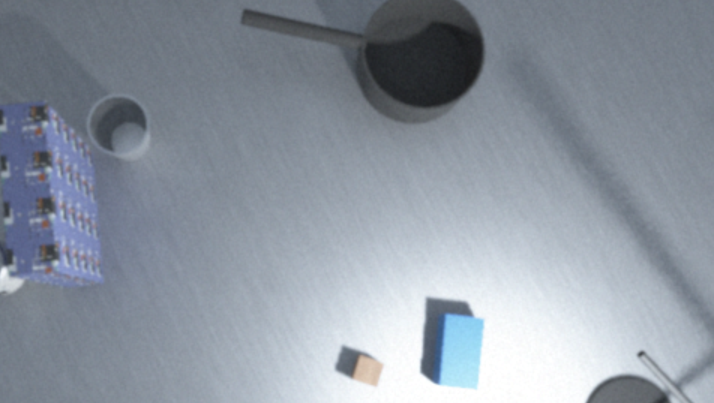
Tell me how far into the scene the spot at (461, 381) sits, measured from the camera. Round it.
about 1.2m

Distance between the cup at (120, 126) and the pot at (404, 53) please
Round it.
about 0.4m

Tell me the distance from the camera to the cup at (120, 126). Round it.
about 1.3m

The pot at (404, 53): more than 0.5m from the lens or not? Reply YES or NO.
YES

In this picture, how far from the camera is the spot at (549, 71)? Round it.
about 1.3m

